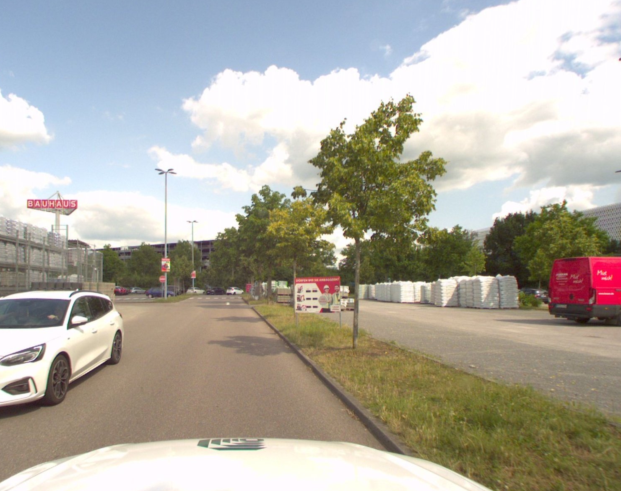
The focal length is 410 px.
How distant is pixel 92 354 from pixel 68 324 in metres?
0.80

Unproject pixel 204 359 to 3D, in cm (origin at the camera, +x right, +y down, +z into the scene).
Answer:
(-217, 231, 793)

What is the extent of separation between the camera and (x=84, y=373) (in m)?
5.61

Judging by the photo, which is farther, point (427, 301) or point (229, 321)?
point (427, 301)

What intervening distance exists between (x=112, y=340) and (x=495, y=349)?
8.17 metres

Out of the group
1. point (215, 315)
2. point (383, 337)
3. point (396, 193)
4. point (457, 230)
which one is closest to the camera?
point (396, 193)

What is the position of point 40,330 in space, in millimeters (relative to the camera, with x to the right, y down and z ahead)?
(-3713, 1141, 4920)

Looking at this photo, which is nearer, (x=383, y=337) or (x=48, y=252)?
(x=383, y=337)

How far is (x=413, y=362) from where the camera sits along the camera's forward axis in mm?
7030

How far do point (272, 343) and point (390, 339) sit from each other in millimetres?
3073

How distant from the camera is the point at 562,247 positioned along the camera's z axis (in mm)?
26937

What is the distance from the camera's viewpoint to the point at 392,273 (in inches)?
1954

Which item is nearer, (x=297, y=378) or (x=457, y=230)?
(x=297, y=378)

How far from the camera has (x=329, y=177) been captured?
809 centimetres

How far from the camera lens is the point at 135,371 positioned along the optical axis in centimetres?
669

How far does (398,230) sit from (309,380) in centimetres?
329

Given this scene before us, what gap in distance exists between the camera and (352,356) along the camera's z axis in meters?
7.82

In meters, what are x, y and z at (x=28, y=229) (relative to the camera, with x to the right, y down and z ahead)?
(-15.19, -1.00, 19.60)

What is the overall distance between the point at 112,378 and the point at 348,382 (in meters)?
3.76

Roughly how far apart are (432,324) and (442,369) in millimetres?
10742

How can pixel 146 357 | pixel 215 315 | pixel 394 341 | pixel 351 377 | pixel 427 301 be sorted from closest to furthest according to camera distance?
pixel 351 377
pixel 146 357
pixel 394 341
pixel 215 315
pixel 427 301

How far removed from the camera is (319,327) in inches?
458

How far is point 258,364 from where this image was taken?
7.70m
